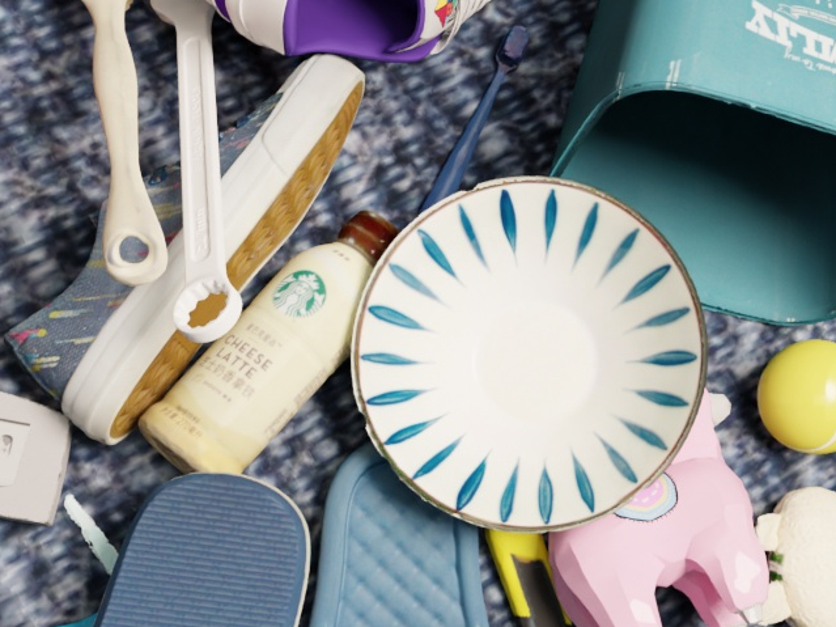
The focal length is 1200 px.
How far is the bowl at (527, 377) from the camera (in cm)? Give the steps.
Edges: (350, 354), (705, 354)
Physical span across the view ≈ 18.5 cm
Apparent span = 705 − 350 = 355 px
Depth = focal length × physical span / apparent span = 1200 × 18.5 / 355 = 62.5 cm
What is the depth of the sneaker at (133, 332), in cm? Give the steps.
Edges: (357, 66), (51, 397)
Physical span across the view ≈ 22.7 cm
Apparent span = √((357 − 51)² + (397 − 66)²) = 451 px
Depth = focal length × physical span / apparent span = 1200 × 22.7 / 451 = 60.4 cm
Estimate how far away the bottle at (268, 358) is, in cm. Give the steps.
Edges: (396, 227), (173, 465)
Physical span across the view ≈ 16.7 cm
Apparent span = √((396 − 173)² + (465 − 227)²) = 326 px
Depth = focal length × physical span / apparent span = 1200 × 16.7 / 326 = 61.5 cm
